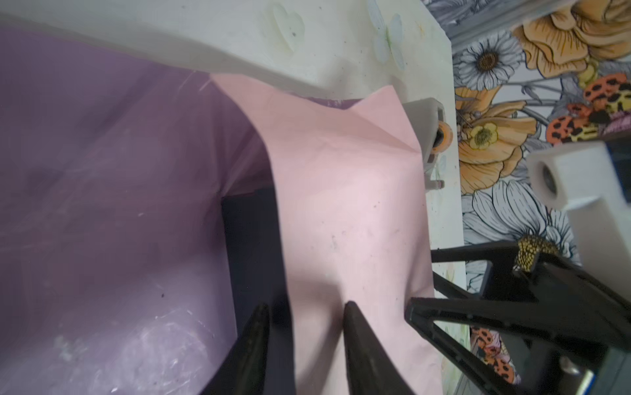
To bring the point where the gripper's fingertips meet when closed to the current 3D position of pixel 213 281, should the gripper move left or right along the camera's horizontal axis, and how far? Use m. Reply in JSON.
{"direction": "left", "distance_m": 0.056}

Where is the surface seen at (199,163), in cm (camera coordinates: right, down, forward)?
(-6.3, -1.4, 13.0)

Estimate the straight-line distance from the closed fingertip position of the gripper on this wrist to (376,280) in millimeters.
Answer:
43

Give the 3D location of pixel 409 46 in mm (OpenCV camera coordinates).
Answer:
(165, -216, 357)

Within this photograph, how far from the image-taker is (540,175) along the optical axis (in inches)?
5.22

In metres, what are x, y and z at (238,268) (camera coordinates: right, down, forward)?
(-0.040, 0.042, 0.128)

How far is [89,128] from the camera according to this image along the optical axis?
0.099 metres

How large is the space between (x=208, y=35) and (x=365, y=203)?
5.28 inches

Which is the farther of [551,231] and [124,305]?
[551,231]

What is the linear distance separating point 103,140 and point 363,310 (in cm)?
14.3

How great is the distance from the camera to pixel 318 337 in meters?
0.083

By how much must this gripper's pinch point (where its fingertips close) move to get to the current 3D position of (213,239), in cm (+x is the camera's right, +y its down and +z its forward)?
(-5.6, -2.3, 4.0)

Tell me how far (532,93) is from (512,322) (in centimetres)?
61.3

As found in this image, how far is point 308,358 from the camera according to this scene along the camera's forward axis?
0.263ft

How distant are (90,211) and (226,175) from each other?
0.064m

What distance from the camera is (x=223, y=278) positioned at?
13.7 centimetres

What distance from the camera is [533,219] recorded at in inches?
19.87

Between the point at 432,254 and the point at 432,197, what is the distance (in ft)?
0.808

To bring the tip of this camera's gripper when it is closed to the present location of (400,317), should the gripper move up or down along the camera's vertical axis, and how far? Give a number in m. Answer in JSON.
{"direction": "down", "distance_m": 0.022}

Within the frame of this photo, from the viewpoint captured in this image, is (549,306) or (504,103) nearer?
(549,306)

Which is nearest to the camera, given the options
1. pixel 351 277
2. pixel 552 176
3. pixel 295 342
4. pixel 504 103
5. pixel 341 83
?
pixel 295 342

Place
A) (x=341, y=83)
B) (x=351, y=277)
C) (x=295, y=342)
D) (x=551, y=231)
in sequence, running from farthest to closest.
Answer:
(x=551, y=231), (x=341, y=83), (x=351, y=277), (x=295, y=342)

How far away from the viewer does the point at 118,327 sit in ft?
0.339

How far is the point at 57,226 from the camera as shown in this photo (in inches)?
3.61

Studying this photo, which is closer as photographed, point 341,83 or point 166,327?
point 166,327

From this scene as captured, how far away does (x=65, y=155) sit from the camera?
9.4cm

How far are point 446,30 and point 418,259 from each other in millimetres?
657
